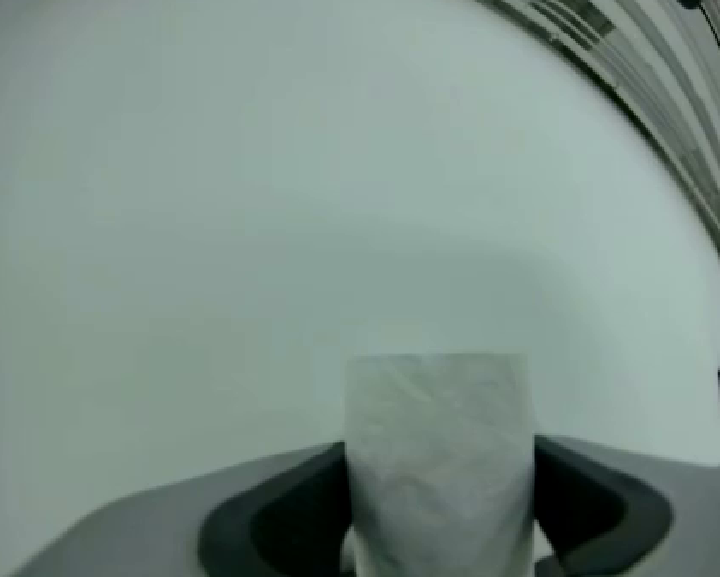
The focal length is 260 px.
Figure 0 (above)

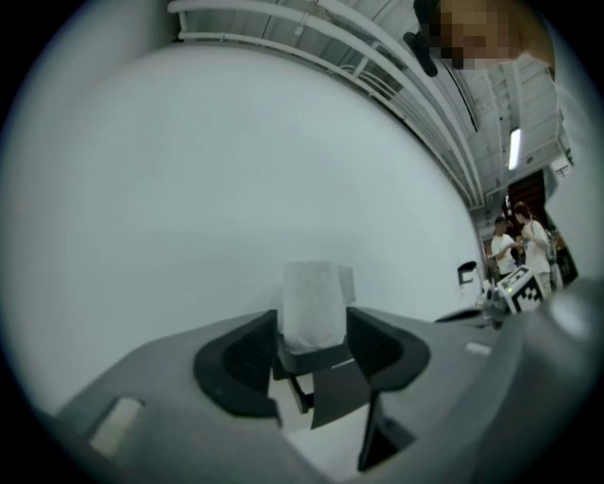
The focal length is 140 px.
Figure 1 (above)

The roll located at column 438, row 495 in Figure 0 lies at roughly 0.068 meters from the camera.
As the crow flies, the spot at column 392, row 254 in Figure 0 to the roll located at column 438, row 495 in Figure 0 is 0.154 meters.
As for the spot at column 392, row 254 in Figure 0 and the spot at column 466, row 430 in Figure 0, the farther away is the spot at column 392, row 254 in Figure 0.
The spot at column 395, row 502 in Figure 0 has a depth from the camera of 0.073 meters.
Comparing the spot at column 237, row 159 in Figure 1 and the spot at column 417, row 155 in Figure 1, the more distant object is the spot at column 417, row 155 in Figure 1.
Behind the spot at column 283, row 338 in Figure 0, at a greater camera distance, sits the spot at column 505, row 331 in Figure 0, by 0.038 meters.
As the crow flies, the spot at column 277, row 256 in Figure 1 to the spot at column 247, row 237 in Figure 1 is 0.061 meters.
